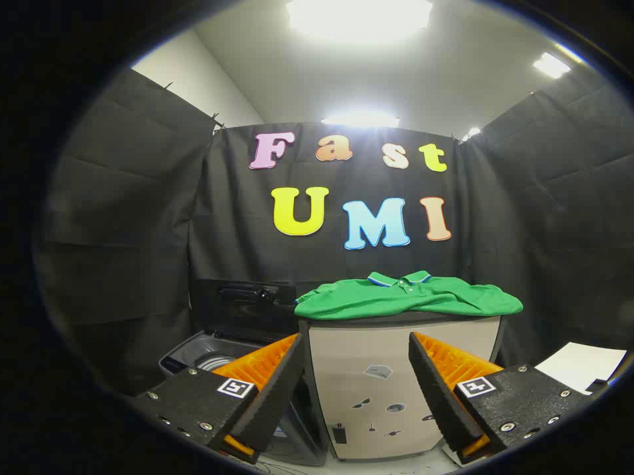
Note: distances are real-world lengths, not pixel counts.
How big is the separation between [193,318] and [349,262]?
93.3 cm

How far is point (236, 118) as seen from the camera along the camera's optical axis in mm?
1953

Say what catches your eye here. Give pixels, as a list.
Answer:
- pale cabinet (389, 395)

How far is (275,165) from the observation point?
1267mm

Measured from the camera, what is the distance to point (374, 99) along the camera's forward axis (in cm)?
220.1

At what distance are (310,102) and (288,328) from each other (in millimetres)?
2982

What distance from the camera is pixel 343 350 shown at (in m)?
0.29

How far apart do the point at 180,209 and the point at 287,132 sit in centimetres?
88.0

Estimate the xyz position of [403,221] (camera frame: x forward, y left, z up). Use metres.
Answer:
(1.129, -0.477, 0.107)

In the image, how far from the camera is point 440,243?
42.31 inches

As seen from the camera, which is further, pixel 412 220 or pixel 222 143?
pixel 222 143

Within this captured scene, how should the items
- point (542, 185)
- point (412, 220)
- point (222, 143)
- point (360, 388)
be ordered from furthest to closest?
point (222, 143)
point (412, 220)
point (542, 185)
point (360, 388)

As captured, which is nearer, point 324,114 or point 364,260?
point 364,260

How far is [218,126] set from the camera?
1.39 metres

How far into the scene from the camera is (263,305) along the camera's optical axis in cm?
60.2

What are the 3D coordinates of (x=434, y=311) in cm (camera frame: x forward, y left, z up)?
(30.1, -18.9, -14.2)

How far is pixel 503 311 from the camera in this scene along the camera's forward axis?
25.4 cm

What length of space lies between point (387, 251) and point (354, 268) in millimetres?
212
